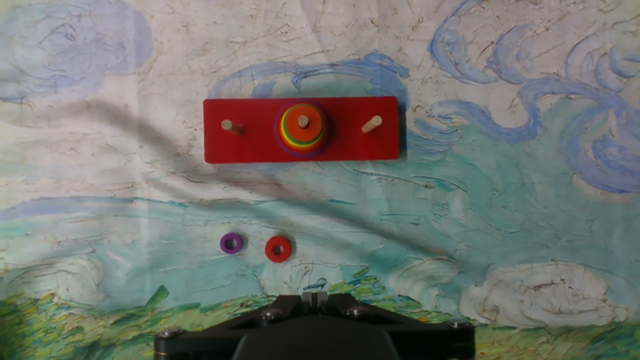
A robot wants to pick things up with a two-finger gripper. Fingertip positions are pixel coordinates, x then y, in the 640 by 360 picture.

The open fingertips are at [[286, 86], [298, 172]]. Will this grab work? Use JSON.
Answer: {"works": true}

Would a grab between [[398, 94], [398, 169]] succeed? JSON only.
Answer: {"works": false, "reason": "misses"}

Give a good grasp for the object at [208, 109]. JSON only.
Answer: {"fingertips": [[295, 171], [305, 84]]}

